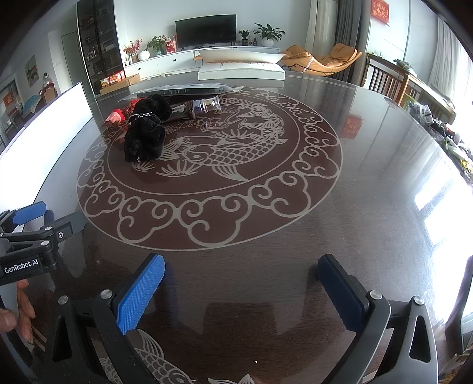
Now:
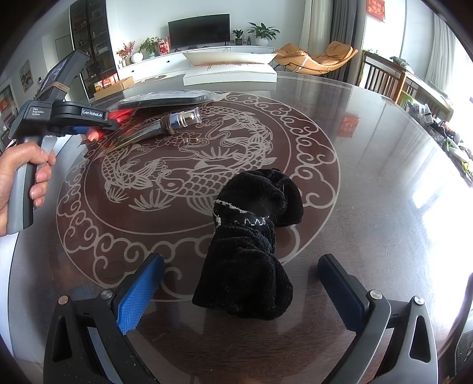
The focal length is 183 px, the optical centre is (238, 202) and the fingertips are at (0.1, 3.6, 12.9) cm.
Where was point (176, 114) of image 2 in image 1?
[198, 100]
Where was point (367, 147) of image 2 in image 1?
[370, 148]
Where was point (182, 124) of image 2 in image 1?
[203, 109]
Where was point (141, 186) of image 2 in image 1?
[167, 158]
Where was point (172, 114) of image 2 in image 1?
[195, 101]
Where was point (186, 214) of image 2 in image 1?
[212, 178]
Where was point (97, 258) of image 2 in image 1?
[122, 218]
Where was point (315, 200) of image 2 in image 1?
[322, 171]
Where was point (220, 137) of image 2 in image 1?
[237, 122]
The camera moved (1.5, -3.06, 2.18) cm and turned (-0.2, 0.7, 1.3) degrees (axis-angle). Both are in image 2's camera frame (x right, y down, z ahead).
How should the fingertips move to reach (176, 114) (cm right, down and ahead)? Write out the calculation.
In image 1: (198, 100)
Lens distortion: too large to triangulate
Depth: about 18.9 cm
Right of the camera: about -7.4 cm
Down from the camera: about -10.5 cm
From the fingertips = (right, down, depth) - fingertips = (-7.4, -10.5, 18.9) - (0.1, 3.6, 12.9) = (-7.5, -14.1, 6.0) cm
Would the fingertips close on that exact spot? no
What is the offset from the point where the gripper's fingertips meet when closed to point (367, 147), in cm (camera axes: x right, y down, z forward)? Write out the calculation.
In image 1: (370, 148)
Lens distortion: too large to triangulate
Depth: about 19.7 cm
Right of the camera: about 17.7 cm
Down from the camera: about -7.6 cm
From the fingertips = (right, down, depth) - fingertips = (17.7, -7.6, 19.7) - (0.1, 3.6, 12.9) = (17.6, -11.2, 6.8) cm
Would the fingertips close on that exact spot? no
